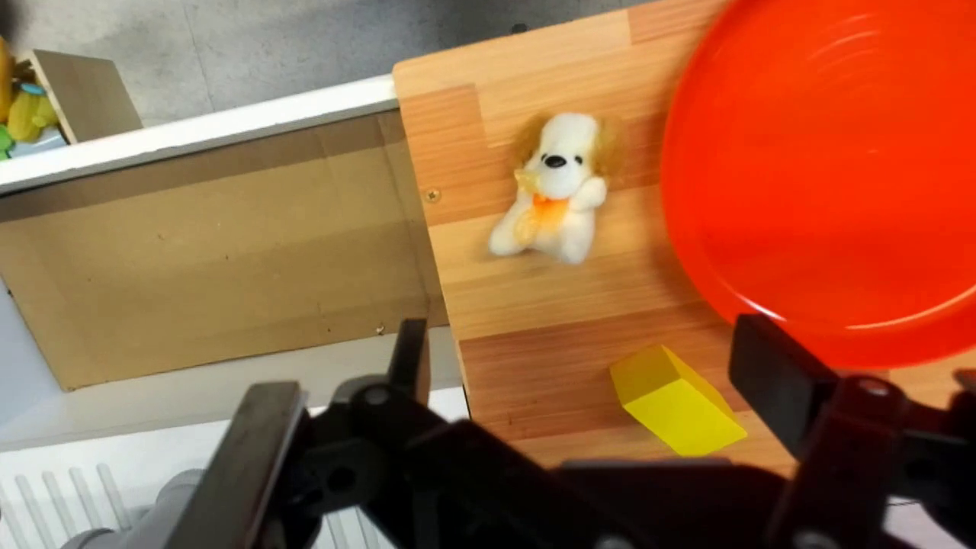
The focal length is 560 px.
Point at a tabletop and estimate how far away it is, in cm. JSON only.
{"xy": [534, 296], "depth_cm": 27.5}
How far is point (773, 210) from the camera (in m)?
0.25
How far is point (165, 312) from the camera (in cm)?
40.2
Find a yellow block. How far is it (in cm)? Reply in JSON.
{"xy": [678, 400], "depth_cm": 21.4}
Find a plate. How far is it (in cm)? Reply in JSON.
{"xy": [830, 175], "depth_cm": 24.0}
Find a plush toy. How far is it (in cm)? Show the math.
Position in the image: (555, 190)
Opposite edges: (542, 250), (578, 114)
Size in the image = √((578 − 542)² + (250 − 114)²) = 141 px
True size ≈ 5.9 cm
Distance = focal length × true size / size in the image = 560 × 5.9 / 141 = 23.4 cm
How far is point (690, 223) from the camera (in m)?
0.25
